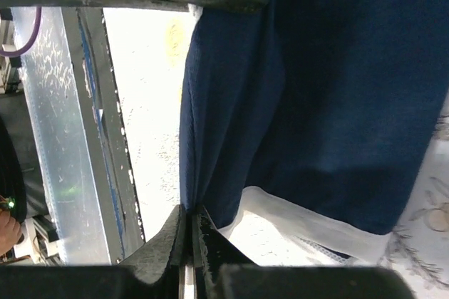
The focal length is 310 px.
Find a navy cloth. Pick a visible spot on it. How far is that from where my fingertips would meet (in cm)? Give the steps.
Where the fingertips would meet: pixel (190, 212), depth ≈ 14.9 cm
Navy cloth: pixel (318, 75), depth ≈ 13.6 cm
Forward = object depth − fingertip depth = 13.6 − 14.9 = -1.3 cm
Right of the fingertips ≈ 5.7 cm
Down from the fingertips ≈ -6.2 cm
Total distance = √(forward² + right² + down²) = √((-1.3)² + 5.7² + (-6.2)²) = 8.5 cm
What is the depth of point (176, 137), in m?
0.24
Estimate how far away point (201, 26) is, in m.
0.10
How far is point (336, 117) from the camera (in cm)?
13.4
